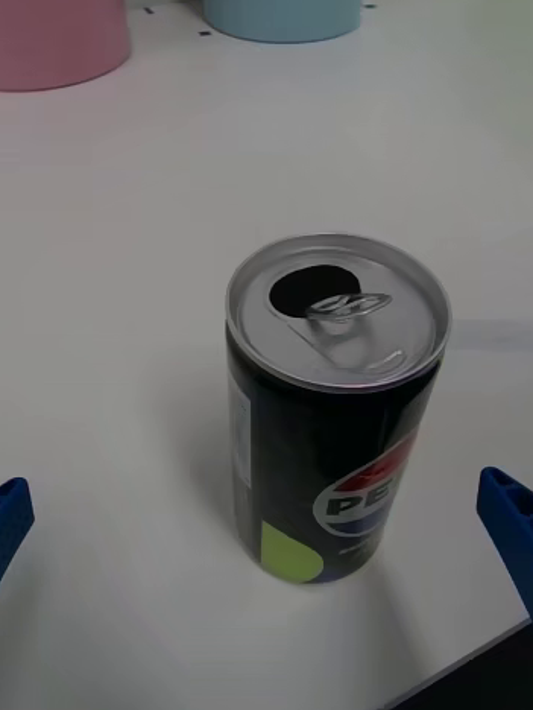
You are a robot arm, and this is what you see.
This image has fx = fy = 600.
Which sits closer to the camera, the spot at 166,259 or the spot at 454,560, in this frame? The spot at 454,560.
At what distance from the camera does the spot at 407,602 appear? Round it. 0.20 m.
Tell me how far into the scene the spot at 514,280 sits, measured from the camera. Round it. 0.30 m.
From this vantage point, how far off is the spot at 199,143? Round it. 0.39 m.
Find the depth of the spot at 117,467. Round it. 0.23 m.
What depth would a depth sensor at the camera report for the spot at 518,431? Round it. 0.24 m.
